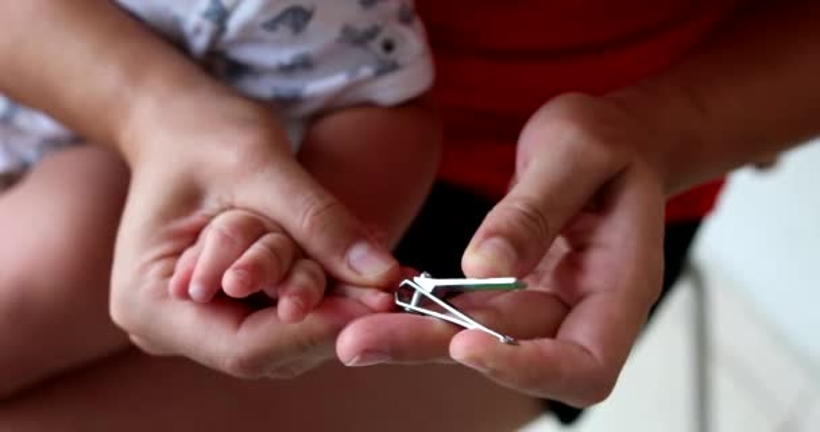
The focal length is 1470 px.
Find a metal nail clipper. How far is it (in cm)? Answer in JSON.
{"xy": [443, 286], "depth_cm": 57.1}
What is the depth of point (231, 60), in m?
0.696
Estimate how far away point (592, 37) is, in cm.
72.7
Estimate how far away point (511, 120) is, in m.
0.745
